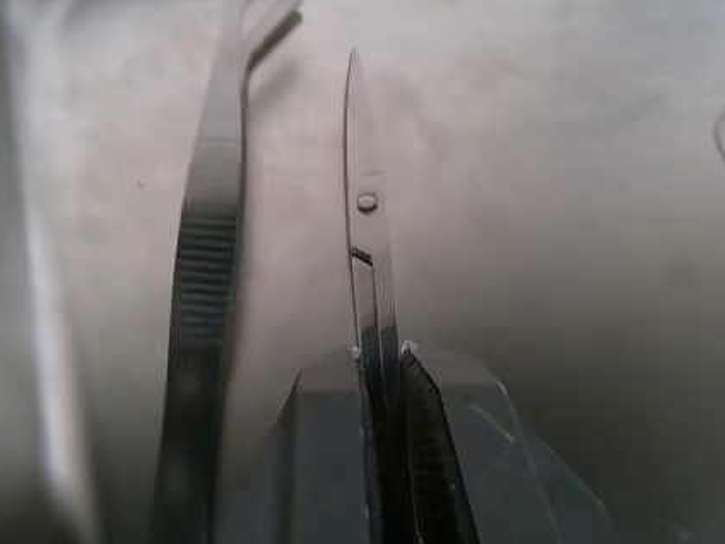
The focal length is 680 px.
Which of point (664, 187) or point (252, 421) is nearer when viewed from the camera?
point (252, 421)

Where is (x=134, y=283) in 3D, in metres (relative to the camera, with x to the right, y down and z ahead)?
(-0.038, 0.002, 0.109)

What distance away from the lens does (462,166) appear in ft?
0.41

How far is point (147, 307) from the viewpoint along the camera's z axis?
0.352ft

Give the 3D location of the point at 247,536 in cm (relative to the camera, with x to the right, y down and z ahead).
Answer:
(-1.1, 2.5, 6.2)

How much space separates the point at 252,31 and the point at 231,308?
58mm

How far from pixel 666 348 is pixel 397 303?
0.146 feet

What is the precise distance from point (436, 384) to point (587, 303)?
4.4 cm

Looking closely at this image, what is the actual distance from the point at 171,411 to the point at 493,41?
0.10 m

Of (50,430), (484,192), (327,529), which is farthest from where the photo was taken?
(484,192)

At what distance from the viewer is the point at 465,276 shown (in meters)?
0.12

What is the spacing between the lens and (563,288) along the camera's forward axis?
11.6 centimetres

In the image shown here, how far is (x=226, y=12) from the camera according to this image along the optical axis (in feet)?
0.44

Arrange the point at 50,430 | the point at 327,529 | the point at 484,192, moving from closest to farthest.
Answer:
the point at 327,529
the point at 50,430
the point at 484,192

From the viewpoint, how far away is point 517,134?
130 mm

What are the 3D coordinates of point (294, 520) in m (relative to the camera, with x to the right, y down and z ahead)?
(-0.006, 0.023, 0.062)

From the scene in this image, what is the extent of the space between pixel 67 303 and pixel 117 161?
0.093 ft

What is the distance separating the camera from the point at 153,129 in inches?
4.82

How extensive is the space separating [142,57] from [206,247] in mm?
43

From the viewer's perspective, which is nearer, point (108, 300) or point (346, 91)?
point (108, 300)

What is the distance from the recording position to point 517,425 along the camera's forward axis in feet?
0.24

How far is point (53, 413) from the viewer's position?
0.10 meters
